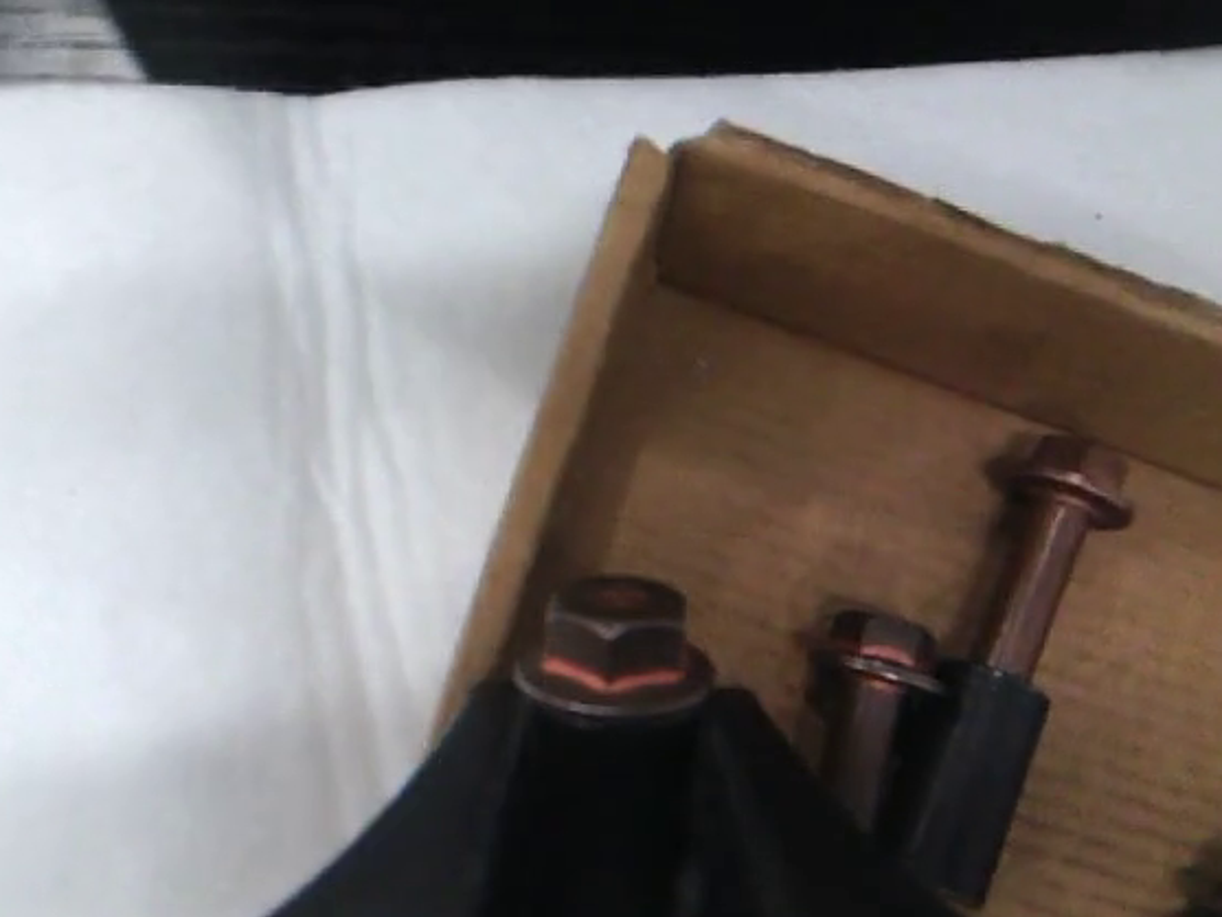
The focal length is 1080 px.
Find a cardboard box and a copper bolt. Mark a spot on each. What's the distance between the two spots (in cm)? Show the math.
Cardboard box: at (801, 363), depth ≈ 18.3 cm
Copper bolt: at (1069, 483), depth ≈ 17.4 cm
Difference in the image plane ≈ 4.5 cm
Depth difference = 18.3 − 17.4 = 0.9 cm
Straight-line distance = √(difference in the image plane² + depth difference²) = √(4.5² + 0.9²) = 4.6 cm
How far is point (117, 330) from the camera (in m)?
0.163
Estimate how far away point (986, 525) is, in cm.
18.5
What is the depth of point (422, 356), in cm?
17.2
